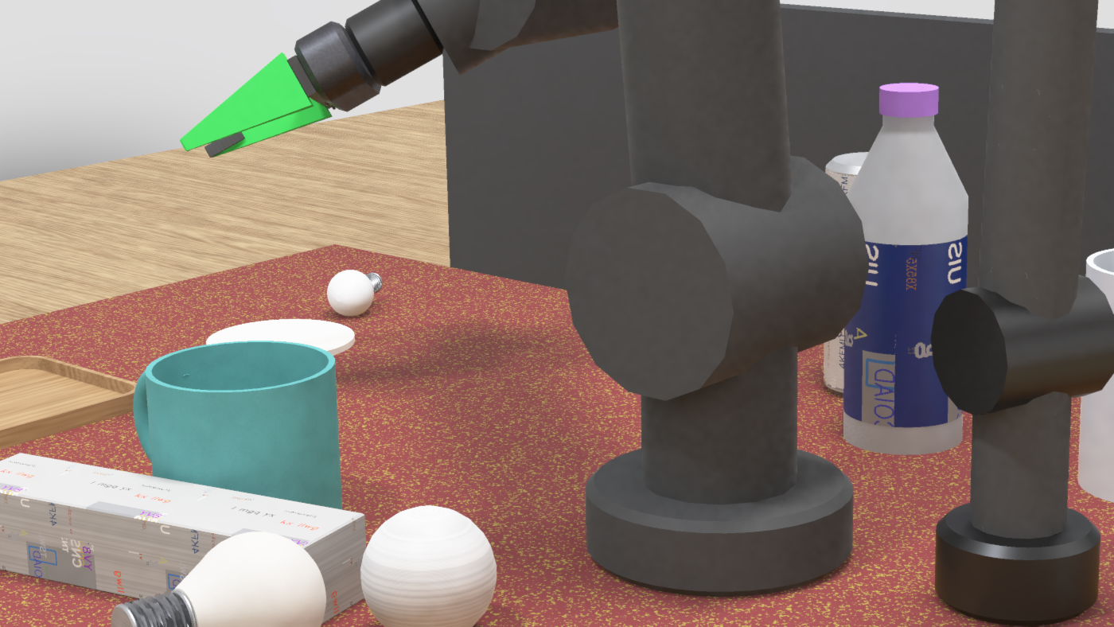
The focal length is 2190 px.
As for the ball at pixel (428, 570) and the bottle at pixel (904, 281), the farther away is the bottle.
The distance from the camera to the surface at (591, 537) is 99.6 centimetres.
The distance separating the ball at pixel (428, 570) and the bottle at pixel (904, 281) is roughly 34.8 centimetres.
